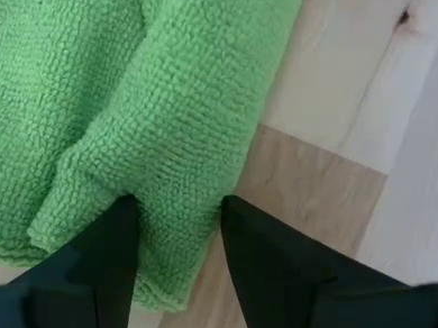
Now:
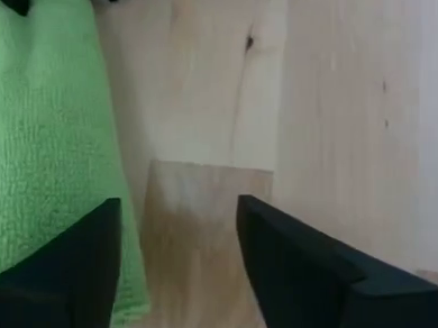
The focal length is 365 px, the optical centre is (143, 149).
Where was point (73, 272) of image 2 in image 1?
on the gripper
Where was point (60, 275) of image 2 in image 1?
on the gripper
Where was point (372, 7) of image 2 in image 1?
out of view
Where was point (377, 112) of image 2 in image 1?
out of view
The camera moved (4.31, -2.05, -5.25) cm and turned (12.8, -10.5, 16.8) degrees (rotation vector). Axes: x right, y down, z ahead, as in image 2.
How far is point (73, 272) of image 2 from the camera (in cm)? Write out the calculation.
Match in image 1: it moves with the camera, so can't triangulate
Estimated depth ~ 6.2 cm
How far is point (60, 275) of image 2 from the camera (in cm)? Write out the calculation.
Match in image 1: it moves with the camera, so can't triangulate
Estimated depth ~ 6.1 cm
